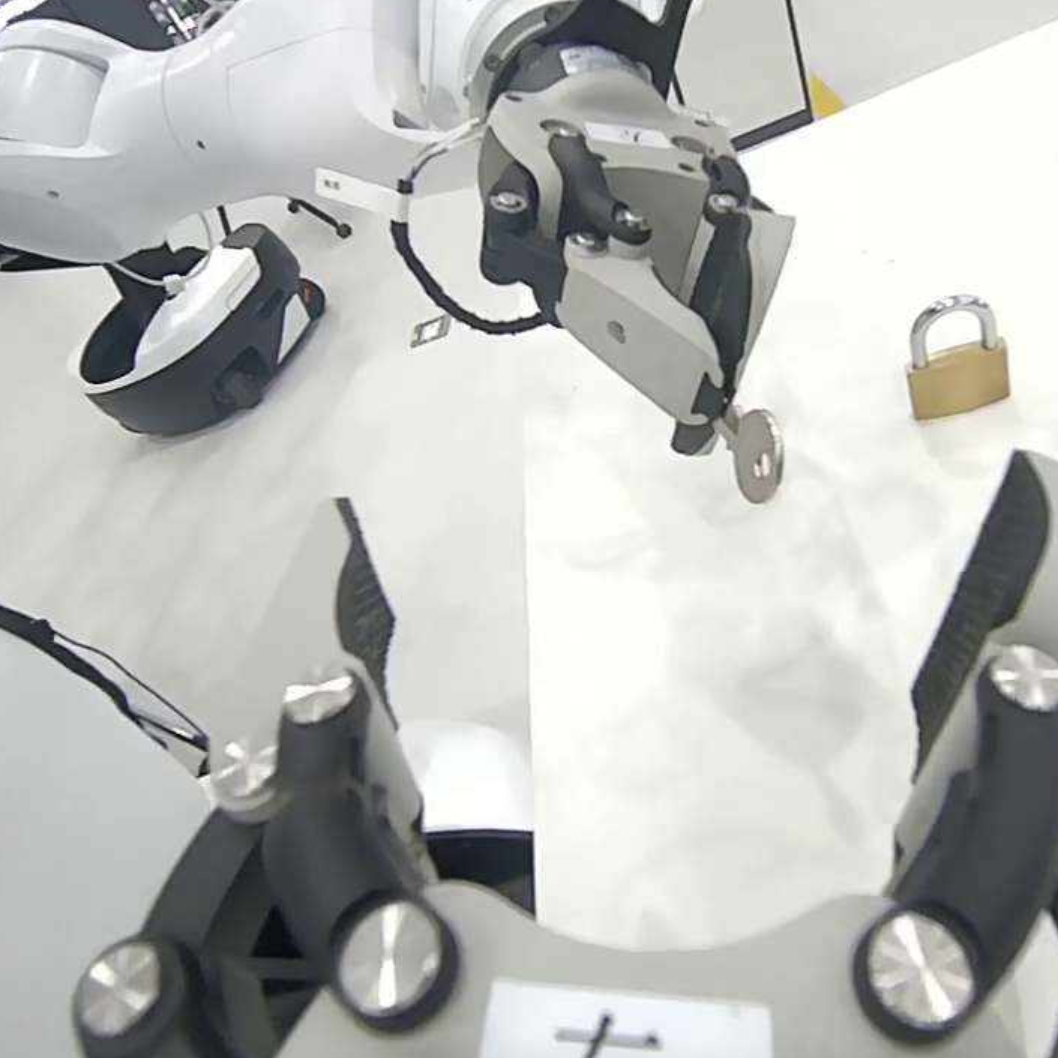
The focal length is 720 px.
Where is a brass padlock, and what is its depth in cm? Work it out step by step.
Pixel: (949, 381)
Endpoints: (910, 364), (1004, 346)
Span in the image = sqrt((1004 - 910)**2 + (364 - 346)**2) = 96 px
Actual span ~ 4.0 cm
Depth = focal length * actual span / span in the image = 720 * 4.0 / 96 = 30.0 cm
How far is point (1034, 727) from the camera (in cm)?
7.2
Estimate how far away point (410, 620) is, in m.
1.434
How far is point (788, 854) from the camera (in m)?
0.244
